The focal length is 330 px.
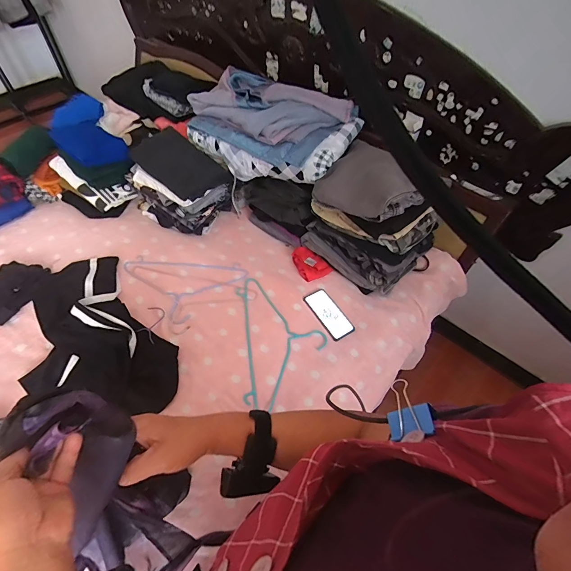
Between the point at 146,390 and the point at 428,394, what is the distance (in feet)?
4.171

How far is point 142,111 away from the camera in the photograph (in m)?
1.369

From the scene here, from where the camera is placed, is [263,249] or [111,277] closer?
[111,277]

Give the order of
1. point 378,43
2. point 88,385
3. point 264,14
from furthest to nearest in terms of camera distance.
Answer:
point 264,14, point 378,43, point 88,385

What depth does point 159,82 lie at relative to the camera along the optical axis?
4.638 feet

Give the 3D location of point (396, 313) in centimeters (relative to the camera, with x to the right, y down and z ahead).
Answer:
(34.0, 8.6, 102.2)

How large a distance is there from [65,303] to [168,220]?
42.8 centimetres

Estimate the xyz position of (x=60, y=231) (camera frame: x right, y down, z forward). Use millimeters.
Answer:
(-781, -188, 1153)

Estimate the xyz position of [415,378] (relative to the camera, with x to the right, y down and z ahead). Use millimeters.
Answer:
(612, 436, 1568)

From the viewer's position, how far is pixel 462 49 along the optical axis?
0.848 m

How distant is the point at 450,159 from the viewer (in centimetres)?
106.8

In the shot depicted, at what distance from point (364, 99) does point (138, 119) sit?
34.39 inches

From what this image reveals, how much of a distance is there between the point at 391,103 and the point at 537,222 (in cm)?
57.4

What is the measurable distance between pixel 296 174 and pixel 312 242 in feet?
0.724

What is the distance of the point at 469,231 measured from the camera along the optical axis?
1.048 meters

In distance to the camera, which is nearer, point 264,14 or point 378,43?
point 378,43

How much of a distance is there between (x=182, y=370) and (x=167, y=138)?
2.620 ft

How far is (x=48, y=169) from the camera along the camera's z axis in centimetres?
120.7

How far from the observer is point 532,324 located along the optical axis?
123.1 centimetres

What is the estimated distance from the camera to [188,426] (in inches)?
14.94

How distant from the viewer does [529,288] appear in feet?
3.710

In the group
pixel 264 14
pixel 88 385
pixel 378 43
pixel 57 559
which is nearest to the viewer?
pixel 57 559

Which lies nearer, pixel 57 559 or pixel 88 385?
pixel 57 559
